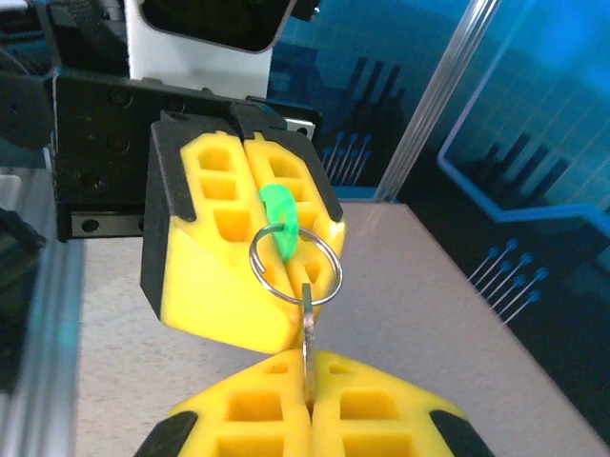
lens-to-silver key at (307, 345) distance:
0.075 meters
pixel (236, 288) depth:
0.089 meters
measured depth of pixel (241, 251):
0.091 meters
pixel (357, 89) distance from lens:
0.771 meters
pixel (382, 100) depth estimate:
0.813 meters
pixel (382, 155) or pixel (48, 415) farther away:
pixel (382, 155)
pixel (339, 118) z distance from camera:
0.803 meters
